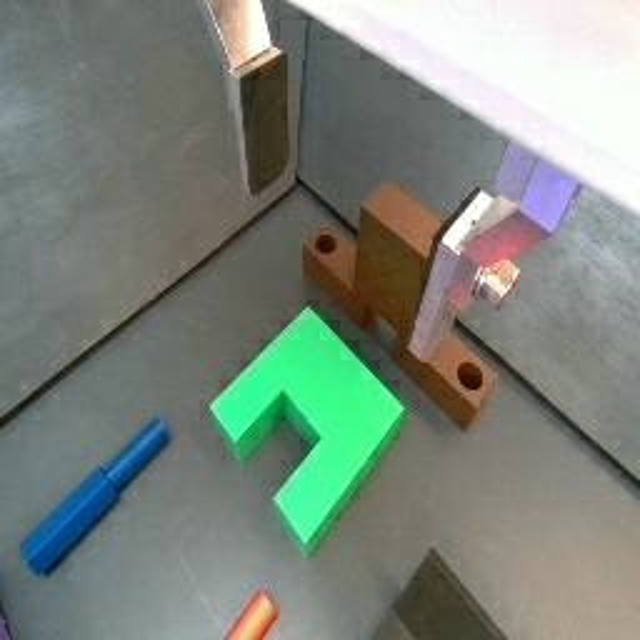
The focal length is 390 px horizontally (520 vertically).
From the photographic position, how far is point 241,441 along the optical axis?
27.5cm

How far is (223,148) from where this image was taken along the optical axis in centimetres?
38.3

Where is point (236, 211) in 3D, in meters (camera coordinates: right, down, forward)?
(-0.077, -0.084, 0.395)

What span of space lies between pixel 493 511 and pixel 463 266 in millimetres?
219

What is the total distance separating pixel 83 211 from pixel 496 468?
14.23 inches

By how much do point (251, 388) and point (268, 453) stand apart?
41 mm

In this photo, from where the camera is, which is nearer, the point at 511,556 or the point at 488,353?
the point at 511,556

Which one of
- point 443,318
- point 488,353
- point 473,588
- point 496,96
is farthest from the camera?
point 488,353

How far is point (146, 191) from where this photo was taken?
34.7 cm

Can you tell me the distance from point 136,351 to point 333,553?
8.17 inches

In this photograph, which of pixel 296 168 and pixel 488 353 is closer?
pixel 488 353

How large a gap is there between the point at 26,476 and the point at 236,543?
16.3 centimetres

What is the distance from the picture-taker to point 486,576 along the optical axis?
0.257 metres

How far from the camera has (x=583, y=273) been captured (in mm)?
298

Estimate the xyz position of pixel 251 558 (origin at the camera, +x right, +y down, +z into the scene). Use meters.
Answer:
(-0.041, 0.119, 0.262)

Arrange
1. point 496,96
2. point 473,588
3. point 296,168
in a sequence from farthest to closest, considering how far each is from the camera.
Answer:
1. point 296,168
2. point 473,588
3. point 496,96

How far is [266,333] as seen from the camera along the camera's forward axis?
0.347 m

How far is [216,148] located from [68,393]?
210 millimetres

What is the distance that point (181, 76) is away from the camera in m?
0.357

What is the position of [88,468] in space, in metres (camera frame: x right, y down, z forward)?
(-0.167, 0.082, 0.289)

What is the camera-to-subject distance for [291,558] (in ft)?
0.859

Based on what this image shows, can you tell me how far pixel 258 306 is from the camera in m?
0.361
